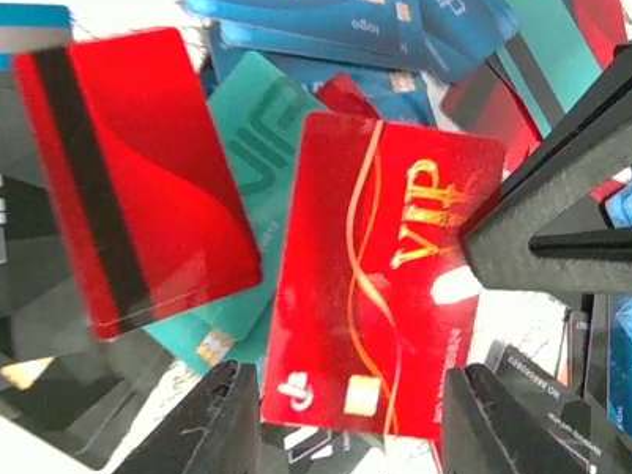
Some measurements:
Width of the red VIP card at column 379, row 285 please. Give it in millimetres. 51
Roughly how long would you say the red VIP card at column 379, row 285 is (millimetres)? 79
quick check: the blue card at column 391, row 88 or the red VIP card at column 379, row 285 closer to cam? red VIP card
